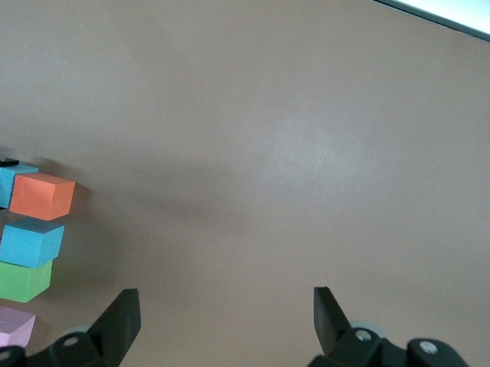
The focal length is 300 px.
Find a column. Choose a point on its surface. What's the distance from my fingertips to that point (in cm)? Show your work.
Where the fingertips would meet: at (227, 292), depth ≈ 16.4 cm
Column: at (45, 196), depth ≈ 45.2 cm
Ahead = object depth − fingertip depth = 45.2 − 16.4 = 28.8 cm
Right of the fingertips ≈ -29.9 cm
Down from the fingertips ≈ -4.2 cm
Total distance = √(ahead² + right² + down²) = √(28.8² + (-29.9)² + (-4.2)²) = 41.7 cm
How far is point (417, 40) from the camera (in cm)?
50.6
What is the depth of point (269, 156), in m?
0.52
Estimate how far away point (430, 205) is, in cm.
53.2
